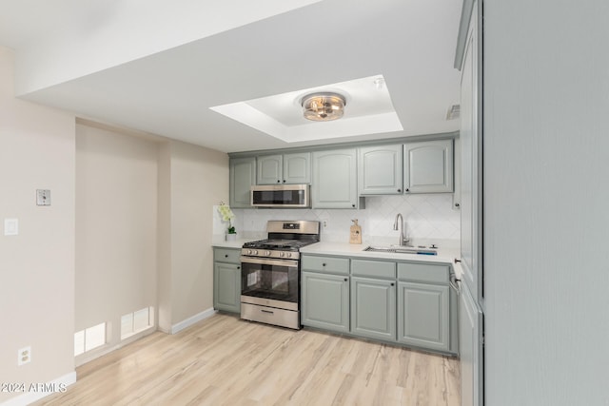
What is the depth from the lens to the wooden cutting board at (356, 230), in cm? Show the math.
Opposite edges: (355, 218), (355, 244)
Real span across the line of sight ≈ 30.7 cm
Apparent span = 244 − 218 = 26 px
Focal length ≈ 290 px
Depth = focal length × real span / apparent span = 290 × 30.7 / 26 = 342.4 cm
